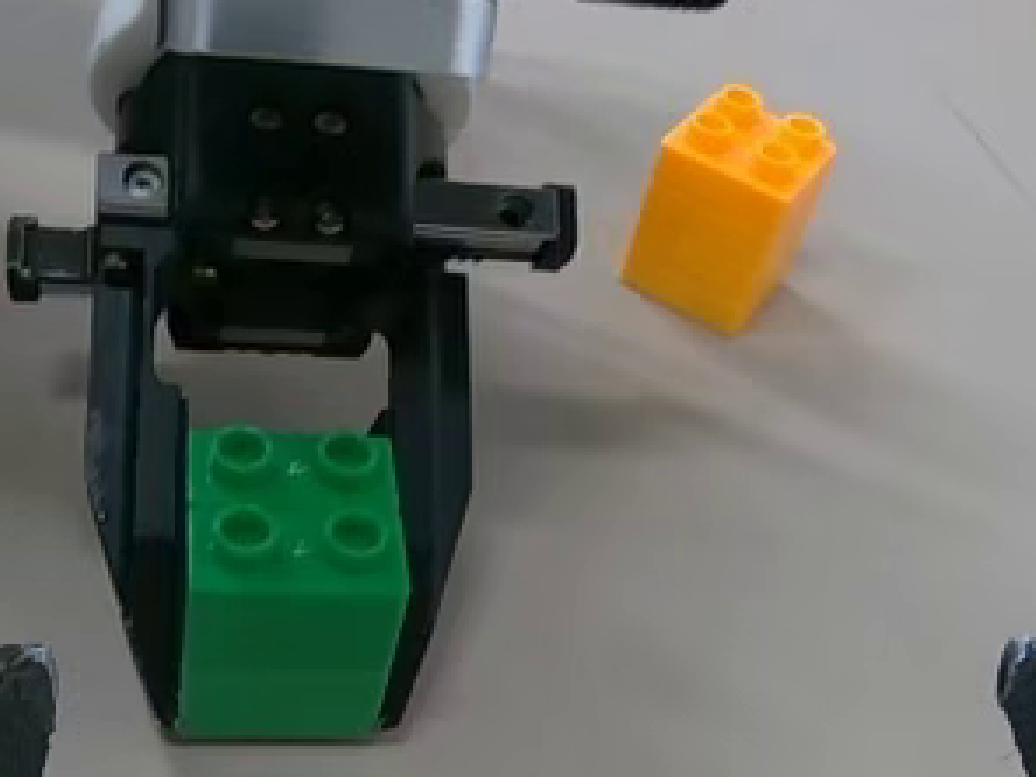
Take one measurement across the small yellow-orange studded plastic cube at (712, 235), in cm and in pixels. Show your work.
True size ≈ 4.6 cm
Edge pixels: (679, 311), (767, 113)
Apparent size = √((767 - 679)² + (311 - 113)²) = 217 px
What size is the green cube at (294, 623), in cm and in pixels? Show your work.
True size ≈ 4.6 cm
Edge pixels: (290, 737), (301, 436)
Apparent size = √((301 - 290)² + (737 - 436)²) = 301 px
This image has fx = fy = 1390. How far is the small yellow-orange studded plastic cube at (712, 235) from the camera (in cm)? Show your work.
Distance from the camera = focal length · true size / apparent size = 1390 · 4.6 / 217 = 29.5 cm
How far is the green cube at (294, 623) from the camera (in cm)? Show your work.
Distance from the camera = focal length · true size / apparent size = 1390 · 4.6 / 301 = 21.2 cm
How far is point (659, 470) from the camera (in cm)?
27.5
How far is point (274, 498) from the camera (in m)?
0.204
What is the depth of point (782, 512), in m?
0.273
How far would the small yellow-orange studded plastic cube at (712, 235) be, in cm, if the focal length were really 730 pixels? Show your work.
Distance from the camera = focal length · true size / apparent size = 730 · 4.6 / 217 = 15.5 cm
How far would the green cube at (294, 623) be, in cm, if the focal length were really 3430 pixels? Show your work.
Distance from the camera = focal length · true size / apparent size = 3430 · 4.6 / 301 = 52.4 cm
